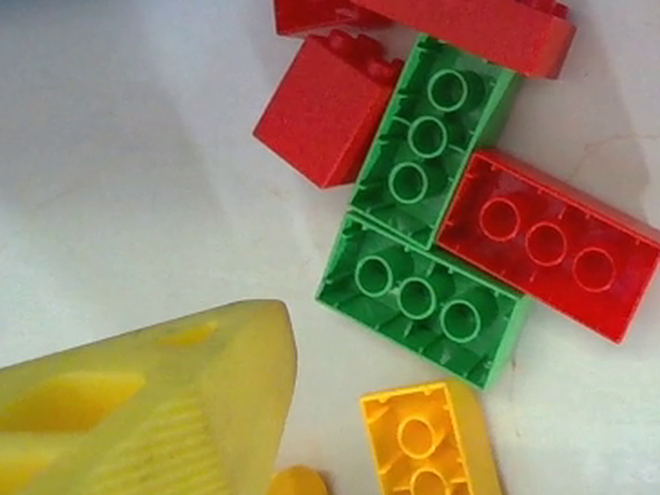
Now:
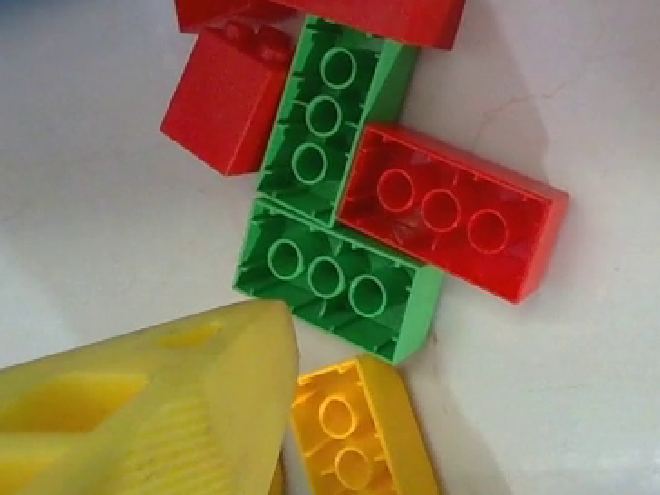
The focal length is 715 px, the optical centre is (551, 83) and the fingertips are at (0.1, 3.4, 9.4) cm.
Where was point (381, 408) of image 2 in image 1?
[464, 433]
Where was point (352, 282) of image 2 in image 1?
[444, 305]
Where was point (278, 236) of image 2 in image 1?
[367, 252]
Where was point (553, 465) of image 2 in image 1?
[624, 494]
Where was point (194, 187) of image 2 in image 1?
[267, 188]
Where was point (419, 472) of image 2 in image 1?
out of view
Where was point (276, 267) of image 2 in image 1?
[363, 283]
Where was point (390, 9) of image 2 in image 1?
[511, 38]
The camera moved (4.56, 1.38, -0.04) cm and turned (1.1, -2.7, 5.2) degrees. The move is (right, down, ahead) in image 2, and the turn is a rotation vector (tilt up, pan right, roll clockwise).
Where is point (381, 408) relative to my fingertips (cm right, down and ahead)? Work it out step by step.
Same point in image 1: (464, 433)
Lens distortion: small
With the camera's turn undone = (464, 433) rotated by (-1.1, 2.7, -5.2) degrees = (530, 454)
Parallax in x = 530 - 381 = 149 px
Pixels from centre = 530 - 551 = -21 px
Depth = (focal length * move right - pixels from centre * move ahead) / parallax = (715 * 4.56 - (-21) * (-0.04)) / 149 = (3260.4 - 0.84) / 149 = 3259.56 / 149 = 21.9 cm
Right of the camera = (x - centre x) * depth / focal length = (381 - 551) * 21.9 / 715 = -5.2 cm
Down from the camera = (y - centre y) * depth / focal length = (408 - 83) * 21.9 / 715 = 10.0 cm
From the fingertips = (right, down, depth) - fingertips = (-5.2, 10.0, 21.9) - (0.1, 3.4, 9.4) = (-5.3, 6.6, 12.5) cm
Between the fingers? no
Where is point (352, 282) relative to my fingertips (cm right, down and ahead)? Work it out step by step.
Same point in image 1: (444, 305)
Lens distortion: small
With the camera's turn undone = (444, 305) rotated by (-1.1, 2.7, -5.2) degrees = (499, 326)
Parallax in x = 499 - 352 = 147 px
Pixels from centre = 499 - 551 = -52 px
Depth = (focal length * move right - pixels from centre * move ahead) / parallax = (715 * 4.56 - (-52) * (-0.04)) / 147 = (3260.4 - 2.08) / 147 = 3258.32 / 147 = 22.2 cm
Right of the camera = (x - centre x) * depth / focal length = (352 - 551) * 22.2 / 715 = -6.2 cm
Down from the camera = (y - centre y) * depth / focal length = (282 - 83) * 22.2 / 715 = 6.2 cm
From the fingertips = (right, down, depth) - fingertips = (-6.2, 6.2, 22.2) - (0.1, 3.4, 9.4) = (-6.3, 2.8, 12.8) cm
Between the fingers? no
